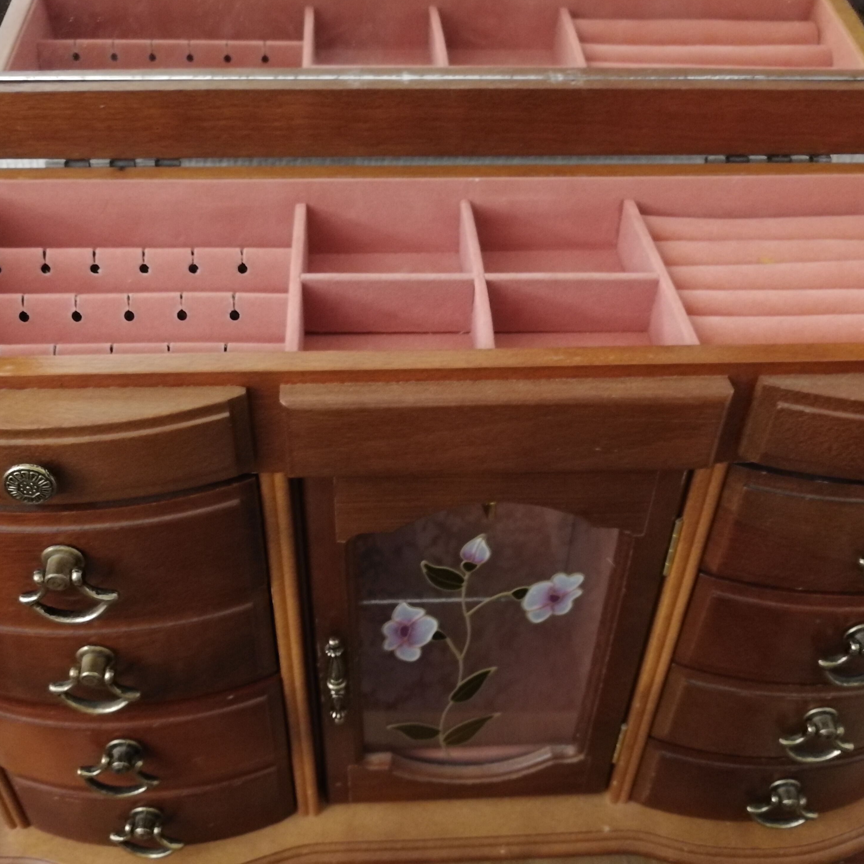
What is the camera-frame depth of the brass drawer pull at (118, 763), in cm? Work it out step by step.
Edge pixels: (80, 777), (142, 746)
Physical size across the line of sight ≈ 2.4 cm
Size in the image = √((142 - 80)² + (777 - 746)²) = 69 px
Focal length ≈ 920 px
Distance = focal length × physical size / size in the image = 920 × 2.4 / 69 = 32.0 cm
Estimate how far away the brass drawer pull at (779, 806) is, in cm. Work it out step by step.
Edge pixels: (748, 812), (800, 783)
Physical size across the line of sight ≈ 2.3 cm
Size in the image = √((800 - 748)² + (812 - 783)²) = 60 px
Distance = focal length × physical size / size in the image = 920 × 2.3 / 60 = 35.3 cm
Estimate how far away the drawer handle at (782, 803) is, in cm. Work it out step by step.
Edge pixels: (748, 813), (800, 783)
Physical size across the line of sight ≈ 2.3 cm
Size in the image = √((800 - 748)² + (813 - 783)²) = 60 px
Distance = focal length × physical size / size in the image = 920 × 2.3 / 60 = 35.3 cm
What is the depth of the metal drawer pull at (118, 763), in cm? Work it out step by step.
Edge pixels: (82, 778), (142, 747)
Physical size across the line of sight ≈ 2.4 cm
Size in the image = √((142 - 82)² + (778 - 747)²) = 68 px
Distance = focal length × physical size / size in the image = 920 × 2.4 / 68 = 32.5 cm
